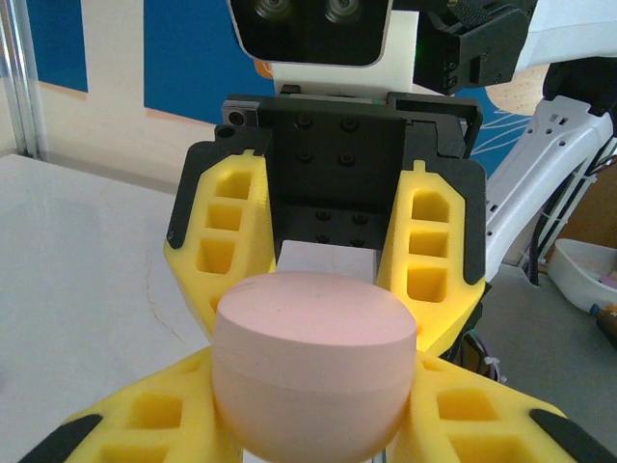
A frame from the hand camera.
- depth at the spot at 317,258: 24.8 inches
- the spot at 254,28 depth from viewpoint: 4.0 inches
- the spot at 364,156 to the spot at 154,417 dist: 4.1 inches
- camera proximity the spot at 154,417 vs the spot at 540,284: The spot at 154,417
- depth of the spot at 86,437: 2.3 inches
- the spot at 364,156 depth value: 5.5 inches
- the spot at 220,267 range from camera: 4.5 inches
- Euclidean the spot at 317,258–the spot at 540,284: 16.9 inches
